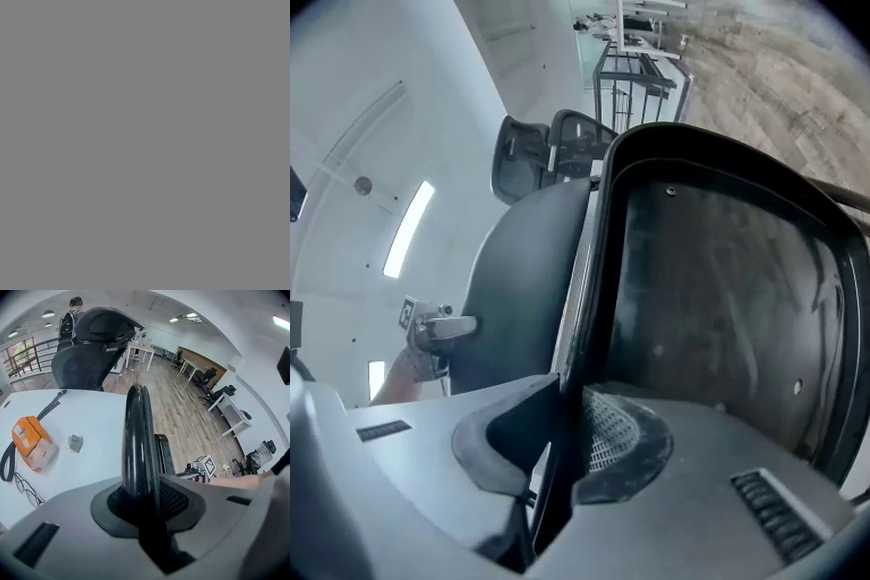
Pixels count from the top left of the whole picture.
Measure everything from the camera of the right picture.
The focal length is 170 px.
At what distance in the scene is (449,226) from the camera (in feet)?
8.492

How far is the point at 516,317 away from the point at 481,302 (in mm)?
70

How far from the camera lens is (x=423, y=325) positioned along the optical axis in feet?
0.716

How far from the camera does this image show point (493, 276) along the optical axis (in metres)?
0.237

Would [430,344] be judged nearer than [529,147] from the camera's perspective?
Yes

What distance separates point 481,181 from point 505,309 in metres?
4.079

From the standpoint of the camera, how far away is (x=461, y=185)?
100.59 inches

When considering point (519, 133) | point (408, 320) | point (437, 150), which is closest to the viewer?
point (408, 320)

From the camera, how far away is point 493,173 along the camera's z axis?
1.334 ft

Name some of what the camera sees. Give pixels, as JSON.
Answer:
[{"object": "black panel", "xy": [719, 283]}]

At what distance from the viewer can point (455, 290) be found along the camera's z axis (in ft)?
10.010

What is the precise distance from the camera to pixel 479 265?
24.3 cm

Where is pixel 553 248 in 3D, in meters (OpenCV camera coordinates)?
(-0.035, -0.055, 0.222)

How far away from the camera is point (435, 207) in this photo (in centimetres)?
219.1

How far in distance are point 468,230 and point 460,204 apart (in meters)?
0.577

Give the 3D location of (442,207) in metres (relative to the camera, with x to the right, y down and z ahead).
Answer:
(-2.411, -1.473, 2.320)

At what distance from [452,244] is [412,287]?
3.663 ft

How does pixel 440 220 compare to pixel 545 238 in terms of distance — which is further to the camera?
pixel 440 220
